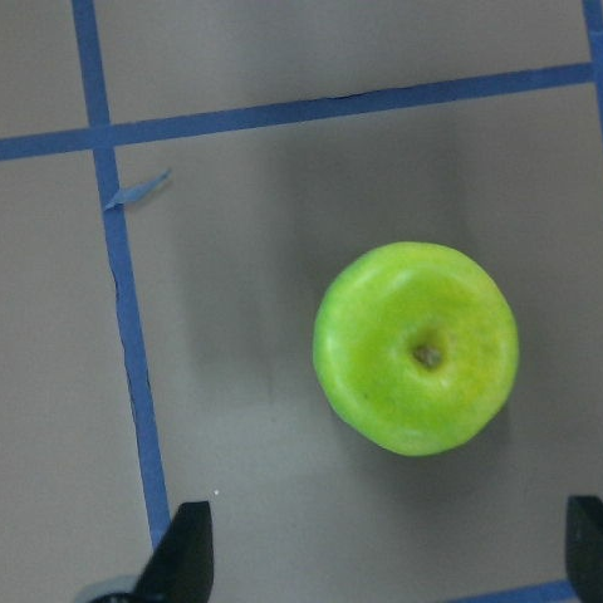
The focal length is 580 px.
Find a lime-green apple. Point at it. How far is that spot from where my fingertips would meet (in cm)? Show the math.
Where the fingertips would meet: at (385, 512), depth ≈ 16.0 cm
Lime-green apple: at (416, 333), depth ≈ 21.6 cm
Forward = object depth - fingertip depth = 21.6 - 16.0 = 5.6 cm
Right of the fingertips ≈ 1.6 cm
Down from the fingertips ≈ -4.6 cm
Total distance = √(forward² + right² + down²) = √(5.6² + 1.6² + (-4.6)²) = 7.4 cm
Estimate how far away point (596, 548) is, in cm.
12.8
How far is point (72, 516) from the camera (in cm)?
26.4
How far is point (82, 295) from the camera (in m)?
0.265
